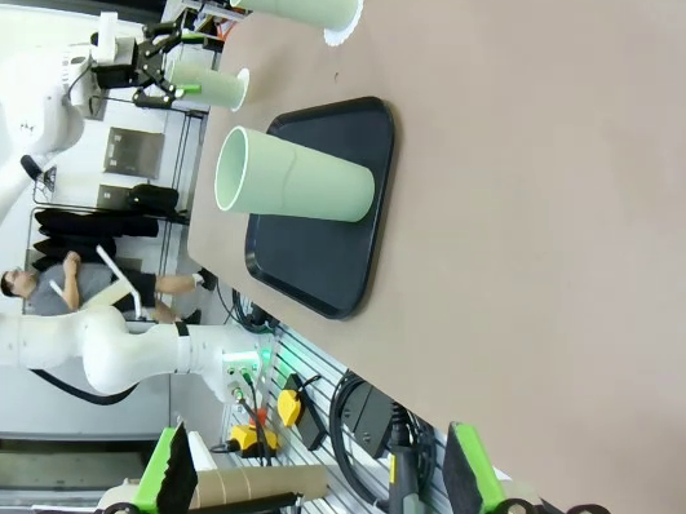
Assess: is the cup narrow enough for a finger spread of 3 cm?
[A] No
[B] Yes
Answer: A
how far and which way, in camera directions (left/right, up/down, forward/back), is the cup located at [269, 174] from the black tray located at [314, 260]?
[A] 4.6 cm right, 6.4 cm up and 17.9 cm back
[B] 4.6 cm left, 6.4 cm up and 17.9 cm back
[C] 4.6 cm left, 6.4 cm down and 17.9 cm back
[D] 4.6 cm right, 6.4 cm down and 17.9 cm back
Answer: B
